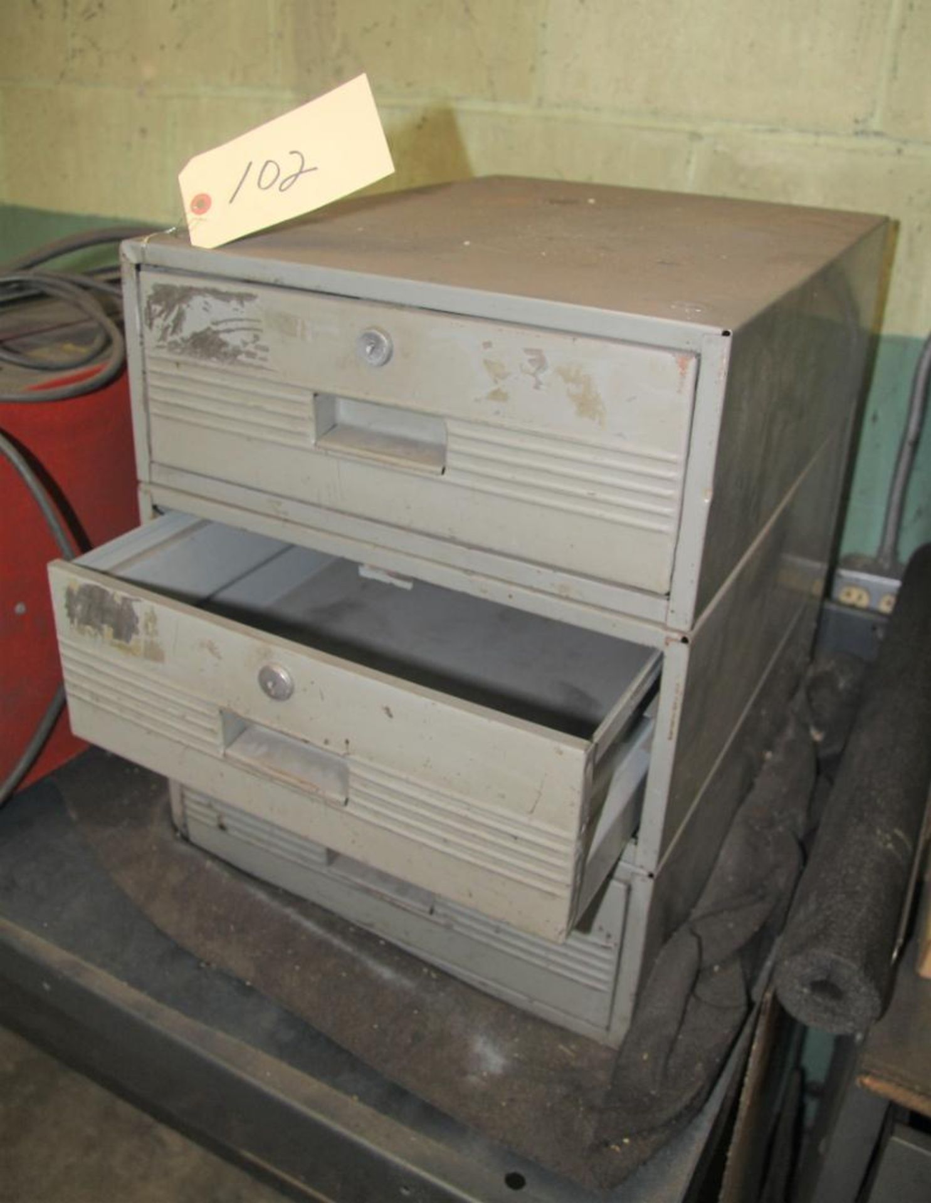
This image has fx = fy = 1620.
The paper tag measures five centimetres across.
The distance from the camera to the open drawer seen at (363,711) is eighty-six centimetres.
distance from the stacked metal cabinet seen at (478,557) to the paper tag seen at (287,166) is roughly twenty-four centimetres
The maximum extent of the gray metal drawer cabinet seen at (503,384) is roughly thirty-nine centimetres.
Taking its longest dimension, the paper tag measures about twelve centimetres.
